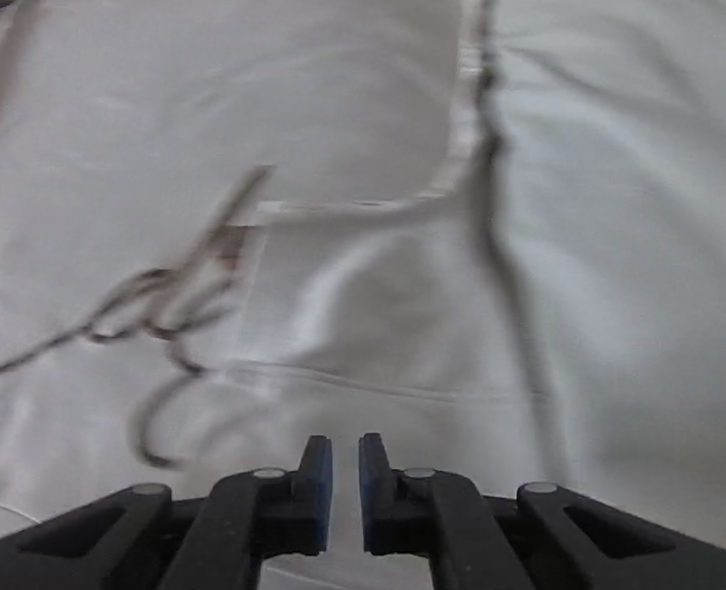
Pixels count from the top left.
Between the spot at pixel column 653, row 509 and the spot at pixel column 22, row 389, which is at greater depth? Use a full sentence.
Checking the spot at pixel column 653, row 509 against the spot at pixel column 22, row 389, the farther from the camera turns out to be the spot at pixel column 22, row 389.
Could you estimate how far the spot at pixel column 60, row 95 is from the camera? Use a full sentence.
Seen from the camera, the spot at pixel column 60, row 95 lies at a depth of 35.5 cm.
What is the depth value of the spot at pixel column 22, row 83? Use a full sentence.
The distance between the lens and the spot at pixel column 22, row 83 is 37.3 cm.
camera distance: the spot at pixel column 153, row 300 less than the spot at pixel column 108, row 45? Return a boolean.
True
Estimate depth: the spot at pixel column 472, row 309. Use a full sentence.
The spot at pixel column 472, row 309 is at a depth of 23.5 cm.
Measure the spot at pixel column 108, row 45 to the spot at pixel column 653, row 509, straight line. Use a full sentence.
The vector from the spot at pixel column 108, row 45 to the spot at pixel column 653, row 509 has a length of 46.1 cm.
